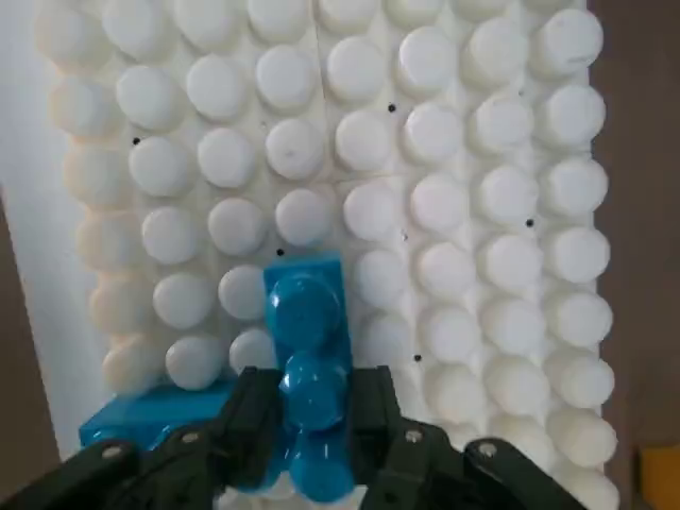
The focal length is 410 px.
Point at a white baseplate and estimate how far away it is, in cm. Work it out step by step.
Location: (409, 137)
Endpoints: (81, 255), (608, 255)
Size in the image = 608 - 81 = 527 px
Real size: about 24.5 cm
Depth = focal length * real size / size in the image = 410 * 24.5 / 527 = 19.1 cm
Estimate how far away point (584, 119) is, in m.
0.181
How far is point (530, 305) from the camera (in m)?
0.194
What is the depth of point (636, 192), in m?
0.222
